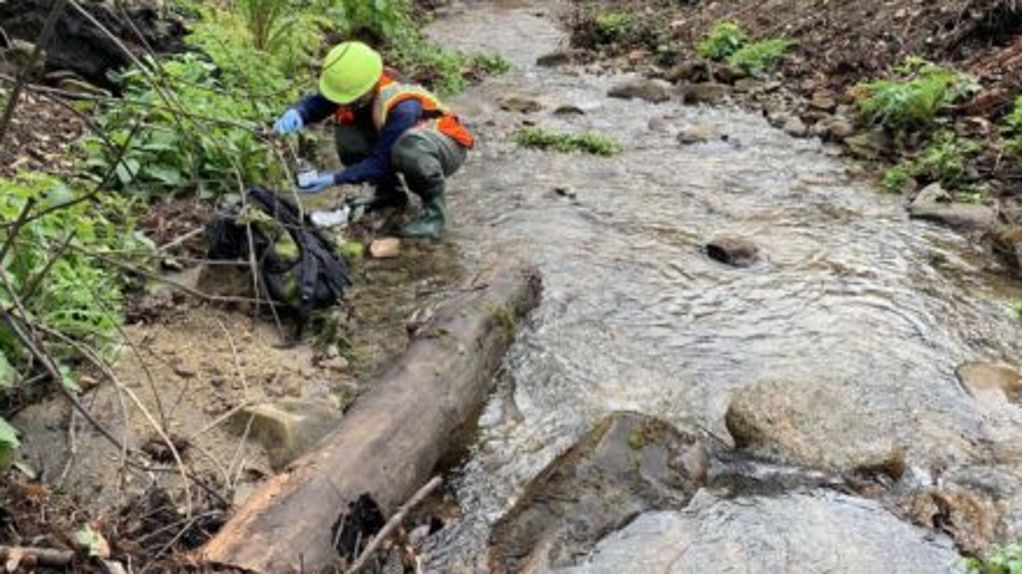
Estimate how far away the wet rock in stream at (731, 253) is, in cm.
582.8
